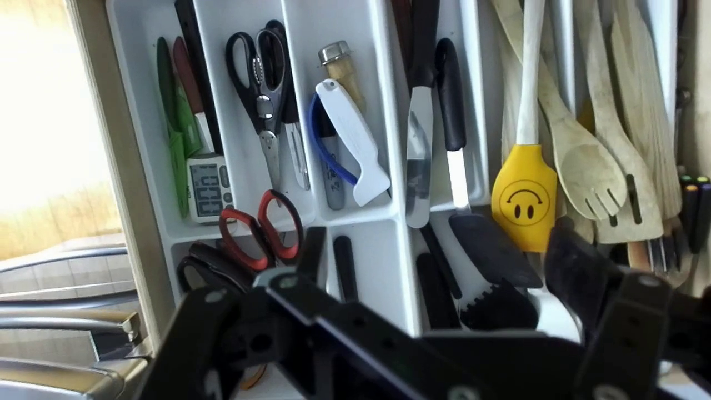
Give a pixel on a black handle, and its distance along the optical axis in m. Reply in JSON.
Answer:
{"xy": [345, 266], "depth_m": 0.511}

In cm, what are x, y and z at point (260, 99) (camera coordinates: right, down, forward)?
(-11.2, -11.7, 46.9)

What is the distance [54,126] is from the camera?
956mm

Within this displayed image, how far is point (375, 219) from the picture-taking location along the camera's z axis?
459mm

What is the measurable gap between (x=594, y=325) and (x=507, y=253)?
0.313 metres

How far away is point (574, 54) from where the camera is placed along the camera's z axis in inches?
16.55

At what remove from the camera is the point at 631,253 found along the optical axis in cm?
40.4

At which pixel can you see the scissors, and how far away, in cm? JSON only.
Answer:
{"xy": [261, 100], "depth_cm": 46.9}

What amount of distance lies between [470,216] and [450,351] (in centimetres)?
35.5

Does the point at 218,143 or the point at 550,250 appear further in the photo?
the point at 218,143

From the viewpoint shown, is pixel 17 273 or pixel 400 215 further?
pixel 17 273

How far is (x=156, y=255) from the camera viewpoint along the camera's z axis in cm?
47.5

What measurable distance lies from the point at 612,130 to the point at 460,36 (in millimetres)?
183

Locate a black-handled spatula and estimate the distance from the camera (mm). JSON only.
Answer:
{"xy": [452, 111], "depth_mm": 441}

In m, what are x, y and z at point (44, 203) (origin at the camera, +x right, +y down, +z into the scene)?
(-0.767, 0.006, 0.996)

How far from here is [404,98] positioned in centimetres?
46.9

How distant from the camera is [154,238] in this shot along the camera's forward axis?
47.4cm

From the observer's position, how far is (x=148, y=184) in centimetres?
46.9

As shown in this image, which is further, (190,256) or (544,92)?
(190,256)

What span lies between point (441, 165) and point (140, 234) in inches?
13.62
